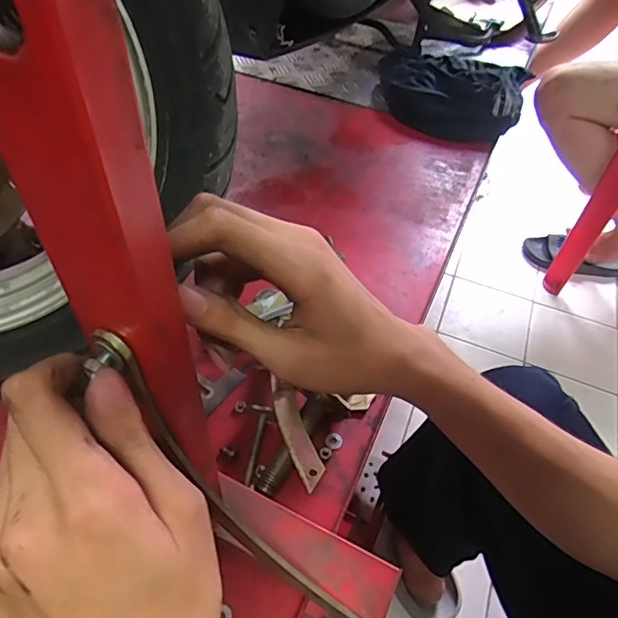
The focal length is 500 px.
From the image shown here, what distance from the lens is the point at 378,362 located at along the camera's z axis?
0.240 metres

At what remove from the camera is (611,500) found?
0.298 metres

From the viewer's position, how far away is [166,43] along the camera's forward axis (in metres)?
0.332

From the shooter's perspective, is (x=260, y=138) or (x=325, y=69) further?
(x=325, y=69)

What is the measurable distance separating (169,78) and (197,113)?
0.029 m

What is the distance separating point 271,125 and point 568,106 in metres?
0.658

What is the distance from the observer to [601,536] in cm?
31.0

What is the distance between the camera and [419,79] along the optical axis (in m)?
0.837

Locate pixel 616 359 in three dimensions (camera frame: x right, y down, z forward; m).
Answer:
(0.715, 0.117, 1.143)

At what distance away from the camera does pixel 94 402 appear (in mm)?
173

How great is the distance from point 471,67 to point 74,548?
2.900 ft

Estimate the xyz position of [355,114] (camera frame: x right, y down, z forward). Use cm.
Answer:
(7.8, -32.5, 82.5)

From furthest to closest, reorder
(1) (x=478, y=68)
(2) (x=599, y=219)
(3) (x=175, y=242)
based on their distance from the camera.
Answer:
1. (2) (x=599, y=219)
2. (1) (x=478, y=68)
3. (3) (x=175, y=242)

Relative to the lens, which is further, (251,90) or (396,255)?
(251,90)

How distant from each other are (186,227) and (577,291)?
133.8 cm

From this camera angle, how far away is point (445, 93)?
30.70 inches

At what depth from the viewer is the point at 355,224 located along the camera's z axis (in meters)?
0.627

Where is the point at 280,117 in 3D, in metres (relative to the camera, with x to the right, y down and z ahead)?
(-0.045, -0.307, 0.795)

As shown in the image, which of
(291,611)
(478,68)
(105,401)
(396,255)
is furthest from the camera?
(478,68)

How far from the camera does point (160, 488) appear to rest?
180mm

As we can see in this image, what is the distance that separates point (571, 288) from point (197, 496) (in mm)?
1344

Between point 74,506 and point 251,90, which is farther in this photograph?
point 251,90

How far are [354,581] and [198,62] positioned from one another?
365mm
